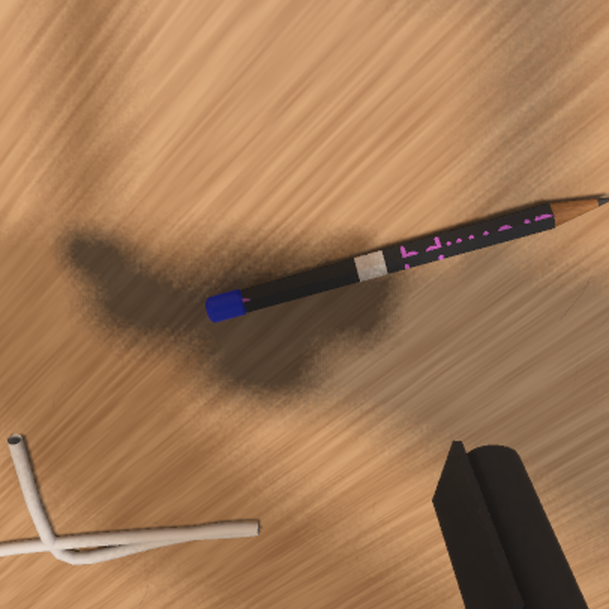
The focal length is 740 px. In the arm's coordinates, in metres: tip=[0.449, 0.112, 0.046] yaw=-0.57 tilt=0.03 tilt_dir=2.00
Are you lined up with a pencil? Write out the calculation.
Pencil: pixel (398, 258)
Spot straight below the gripper: (181, 198)
Gap right in the image: about 0.064 m
Gap up in the image: about -0.013 m
Image right, in the arm's axes = (cos(yaw), sin(yaw)) = (cos(-0.57), sin(-0.57)) = (0.842, -0.540)
Image up, in the arm's axes = (-sin(yaw), cos(yaw)) = (0.540, 0.842)
Move = gap right * image right + gap up * image up = 0.064 * (0.842, -0.540) + (-0.013) * (0.540, 0.842) = (0.047, -0.046) m
Goal = tip + move = (0.449, 0.112) + (0.047, -0.046) = (0.496, 0.066) m
Distance to move = sqrt(0.047^2 + (-0.046)^2) = 0.066 m
Lined up (within 0.02 m)? 0.066 >= 0.02, so no
